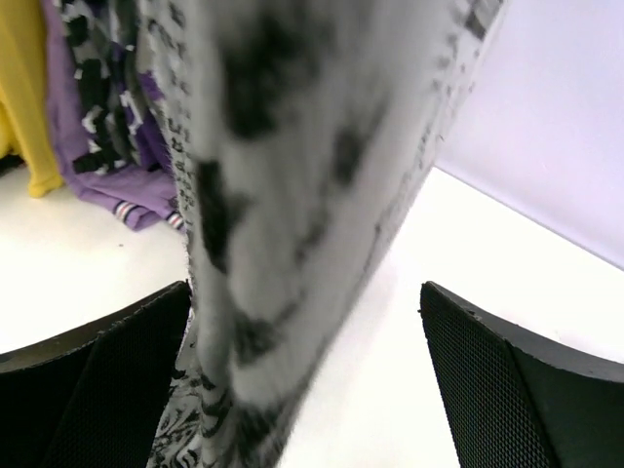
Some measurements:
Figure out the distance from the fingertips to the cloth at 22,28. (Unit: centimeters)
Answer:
Around 31.1 centimeters to the cloth at 22,28.
